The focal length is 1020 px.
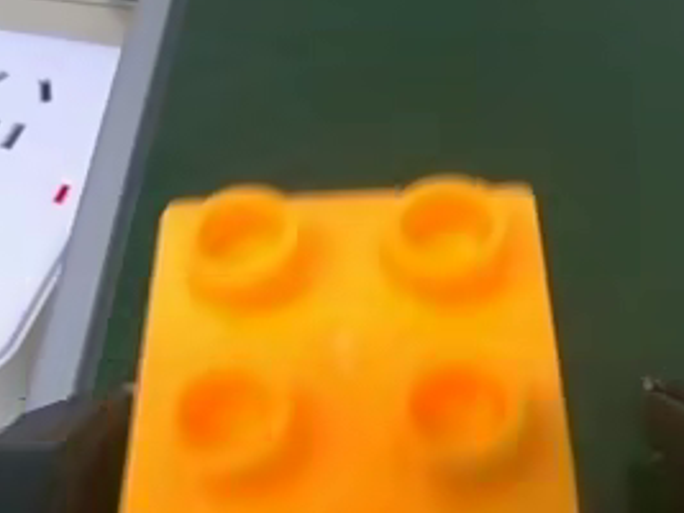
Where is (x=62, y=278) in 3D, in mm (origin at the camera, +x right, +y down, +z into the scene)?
(-36, 3, 131)

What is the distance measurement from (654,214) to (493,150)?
2.3cm

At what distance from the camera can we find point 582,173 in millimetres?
136

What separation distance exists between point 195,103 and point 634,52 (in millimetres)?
65

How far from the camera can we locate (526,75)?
0.490 feet

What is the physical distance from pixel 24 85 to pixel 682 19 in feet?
0.46

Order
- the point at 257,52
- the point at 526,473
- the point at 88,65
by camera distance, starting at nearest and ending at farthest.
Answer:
the point at 526,473, the point at 257,52, the point at 88,65

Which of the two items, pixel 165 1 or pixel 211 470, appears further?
pixel 165 1

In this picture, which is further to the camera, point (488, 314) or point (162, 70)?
point (162, 70)

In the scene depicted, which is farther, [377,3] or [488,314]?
[377,3]

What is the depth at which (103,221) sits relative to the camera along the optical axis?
13.8cm

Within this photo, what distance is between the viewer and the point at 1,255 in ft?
0.64

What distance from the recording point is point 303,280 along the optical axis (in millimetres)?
89

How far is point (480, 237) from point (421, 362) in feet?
0.04

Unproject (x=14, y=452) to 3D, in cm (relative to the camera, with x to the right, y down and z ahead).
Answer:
(-2.7, 1.6, 8.1)

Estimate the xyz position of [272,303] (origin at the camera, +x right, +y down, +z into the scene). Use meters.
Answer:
(-0.006, 0.004, 0.088)

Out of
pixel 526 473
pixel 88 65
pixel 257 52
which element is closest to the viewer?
pixel 526 473

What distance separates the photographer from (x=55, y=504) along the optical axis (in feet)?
0.25

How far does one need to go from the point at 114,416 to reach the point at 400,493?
0.03 meters

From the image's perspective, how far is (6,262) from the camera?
0.19 m

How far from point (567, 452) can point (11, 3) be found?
0.26m

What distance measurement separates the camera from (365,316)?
0.283ft

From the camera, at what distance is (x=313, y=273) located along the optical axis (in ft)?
0.29
